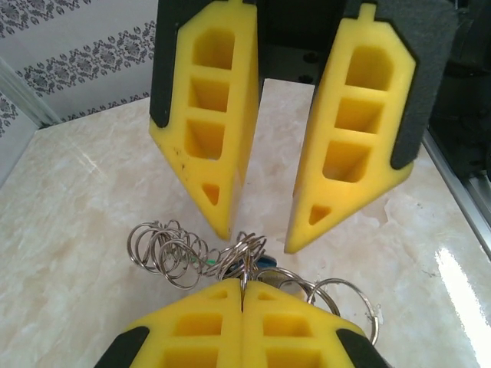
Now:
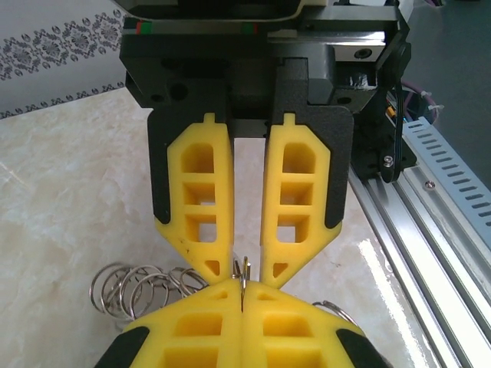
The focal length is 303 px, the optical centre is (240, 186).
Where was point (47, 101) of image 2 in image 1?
[126, 98]
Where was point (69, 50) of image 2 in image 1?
[147, 49]
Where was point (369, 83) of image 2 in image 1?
moved
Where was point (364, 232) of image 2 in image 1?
[465, 240]
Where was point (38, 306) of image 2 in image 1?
[117, 288]
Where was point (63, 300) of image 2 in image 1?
[138, 285]
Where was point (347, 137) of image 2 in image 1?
moved
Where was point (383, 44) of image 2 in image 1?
moved
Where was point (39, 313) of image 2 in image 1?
[117, 295]
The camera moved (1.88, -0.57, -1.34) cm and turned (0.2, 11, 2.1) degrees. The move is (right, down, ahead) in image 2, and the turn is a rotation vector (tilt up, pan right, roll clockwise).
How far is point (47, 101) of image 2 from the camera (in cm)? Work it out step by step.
Same point in image 1: (126, 98)
Lens distortion: small
With the camera's turn undone = (126, 98) rotated by (-0.2, -11, -2.1) degrees = (50, 96)
Parallax in y = 96 - 101 = -5 px, too small to triangulate
Depth ≈ 65.8 cm
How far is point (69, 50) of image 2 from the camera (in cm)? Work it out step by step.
Same point in image 1: (147, 49)
Lens distortion: small
With the camera's turn undone = (147, 49) rotated by (-0.2, -11, -2.1) degrees = (73, 44)
Parallax in y = 44 - 50 = -6 px, too small to triangulate
Depth ≈ 58.5 cm
